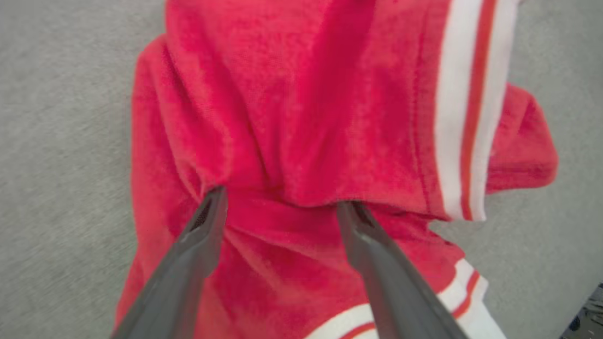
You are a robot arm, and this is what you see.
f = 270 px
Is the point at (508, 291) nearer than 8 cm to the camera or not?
no
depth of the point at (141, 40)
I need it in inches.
approx. 6.1 in
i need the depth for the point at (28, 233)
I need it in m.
approx. 0.124 m
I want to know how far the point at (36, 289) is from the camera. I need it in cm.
approx. 11.9 cm
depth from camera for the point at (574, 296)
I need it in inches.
approx. 7.4 in
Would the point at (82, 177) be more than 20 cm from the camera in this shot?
no
